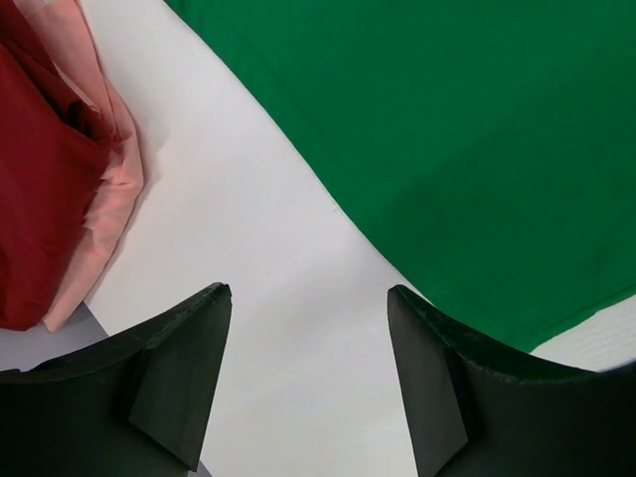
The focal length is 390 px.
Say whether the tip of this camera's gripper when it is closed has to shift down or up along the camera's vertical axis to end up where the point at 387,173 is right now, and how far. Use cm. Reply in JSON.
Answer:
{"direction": "up", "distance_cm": 5.7}

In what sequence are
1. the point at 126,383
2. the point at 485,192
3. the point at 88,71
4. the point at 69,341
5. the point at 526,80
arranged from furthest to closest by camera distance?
the point at 69,341, the point at 88,71, the point at 485,192, the point at 526,80, the point at 126,383

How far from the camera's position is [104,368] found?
0.222 ft

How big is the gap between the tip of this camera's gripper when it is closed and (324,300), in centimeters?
12.0

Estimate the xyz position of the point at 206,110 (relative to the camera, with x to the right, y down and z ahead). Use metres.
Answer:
(-0.078, -0.091, 0.264)

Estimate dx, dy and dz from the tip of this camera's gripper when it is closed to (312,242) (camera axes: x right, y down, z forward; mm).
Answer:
(0, -17, 109)

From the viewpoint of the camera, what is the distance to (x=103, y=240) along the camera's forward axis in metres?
0.317

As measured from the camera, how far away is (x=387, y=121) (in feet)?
0.708

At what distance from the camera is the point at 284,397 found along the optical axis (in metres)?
0.310

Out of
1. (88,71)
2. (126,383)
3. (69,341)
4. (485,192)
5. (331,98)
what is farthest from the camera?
(69,341)

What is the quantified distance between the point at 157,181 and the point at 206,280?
0.086 metres

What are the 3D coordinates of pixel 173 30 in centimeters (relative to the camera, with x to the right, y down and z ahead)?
(-9.8, -14.3, 25.7)

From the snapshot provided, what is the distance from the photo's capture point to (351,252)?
0.817ft

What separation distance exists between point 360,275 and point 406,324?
13.9 cm

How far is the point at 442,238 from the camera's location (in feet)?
0.726

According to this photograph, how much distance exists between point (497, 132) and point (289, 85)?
0.397 feet

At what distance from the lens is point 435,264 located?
0.746 feet

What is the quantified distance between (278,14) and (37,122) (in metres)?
0.161

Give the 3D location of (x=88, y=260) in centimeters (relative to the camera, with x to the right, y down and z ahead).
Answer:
(-19.9, 1.4, 33.0)

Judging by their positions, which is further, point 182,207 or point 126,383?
point 182,207

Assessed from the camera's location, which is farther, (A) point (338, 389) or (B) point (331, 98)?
(A) point (338, 389)

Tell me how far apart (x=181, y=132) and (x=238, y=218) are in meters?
0.074

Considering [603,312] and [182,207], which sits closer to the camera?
[603,312]

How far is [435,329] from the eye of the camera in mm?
93

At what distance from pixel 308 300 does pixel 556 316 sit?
0.151 meters

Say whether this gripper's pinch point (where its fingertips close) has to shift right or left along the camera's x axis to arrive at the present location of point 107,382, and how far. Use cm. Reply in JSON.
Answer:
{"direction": "left", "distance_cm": 3.1}

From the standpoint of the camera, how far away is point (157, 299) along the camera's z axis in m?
0.340
